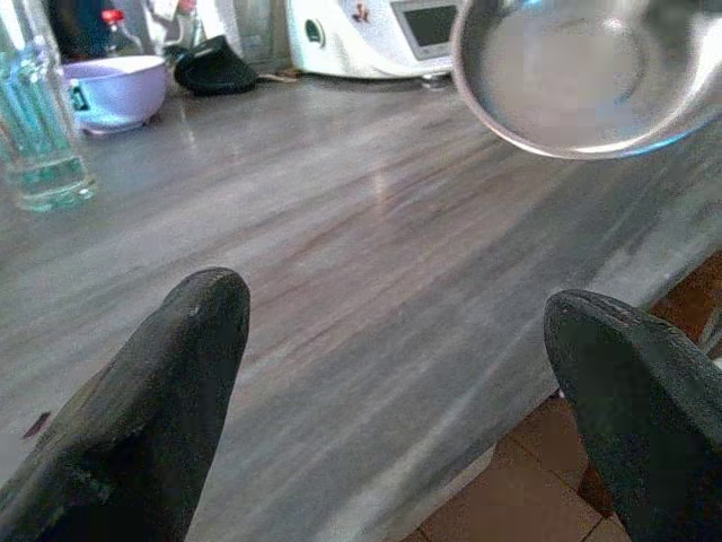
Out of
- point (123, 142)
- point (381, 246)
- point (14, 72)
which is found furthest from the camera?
point (123, 142)

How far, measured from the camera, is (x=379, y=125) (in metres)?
0.435

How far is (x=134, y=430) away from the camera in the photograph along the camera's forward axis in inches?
2.24

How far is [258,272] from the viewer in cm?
23.6

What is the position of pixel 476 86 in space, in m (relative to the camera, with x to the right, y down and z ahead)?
(0.070, -0.117, 0.289)

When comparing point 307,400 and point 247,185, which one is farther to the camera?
point 247,185

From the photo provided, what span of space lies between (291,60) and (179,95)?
19.2cm

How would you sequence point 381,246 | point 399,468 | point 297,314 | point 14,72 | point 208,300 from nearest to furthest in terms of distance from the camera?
point 208,300 < point 399,468 < point 297,314 < point 381,246 < point 14,72

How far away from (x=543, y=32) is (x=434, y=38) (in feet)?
0.964

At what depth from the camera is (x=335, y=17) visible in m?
0.534

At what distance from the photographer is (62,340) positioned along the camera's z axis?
20.3cm

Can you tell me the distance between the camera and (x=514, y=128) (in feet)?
0.911

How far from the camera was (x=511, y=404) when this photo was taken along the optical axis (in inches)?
6.32

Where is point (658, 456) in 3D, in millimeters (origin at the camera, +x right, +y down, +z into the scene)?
(42, 27, 66)

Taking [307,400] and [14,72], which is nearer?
[307,400]

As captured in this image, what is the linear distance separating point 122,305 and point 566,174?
0.280 meters

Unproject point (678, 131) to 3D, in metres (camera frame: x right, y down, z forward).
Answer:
(0.166, -0.074, 0.241)

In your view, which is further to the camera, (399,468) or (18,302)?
(18,302)

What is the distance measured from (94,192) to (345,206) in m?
0.198

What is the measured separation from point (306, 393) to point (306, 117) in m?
0.372

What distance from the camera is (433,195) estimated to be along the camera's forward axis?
0.971 feet

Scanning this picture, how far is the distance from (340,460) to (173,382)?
0.092 metres

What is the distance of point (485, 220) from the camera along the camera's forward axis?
26.3cm
